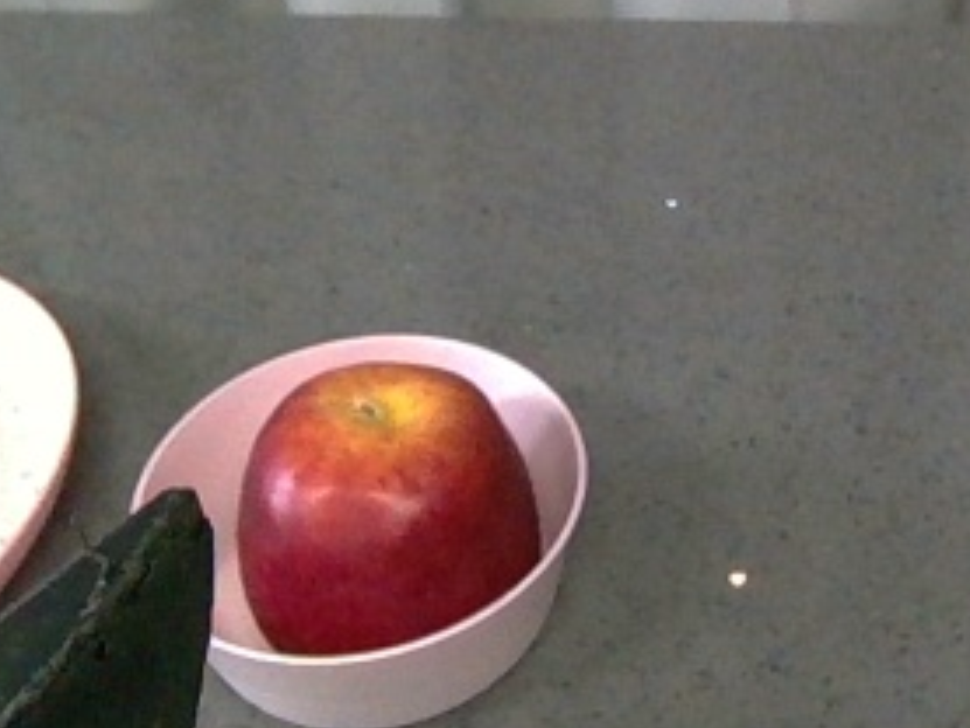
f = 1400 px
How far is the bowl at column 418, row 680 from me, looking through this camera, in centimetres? 35.3 cm
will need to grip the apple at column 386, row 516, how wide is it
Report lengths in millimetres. 75 mm
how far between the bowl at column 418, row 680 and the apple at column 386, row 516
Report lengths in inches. 1.8 in
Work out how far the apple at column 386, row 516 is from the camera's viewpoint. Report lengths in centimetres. 34.0 cm
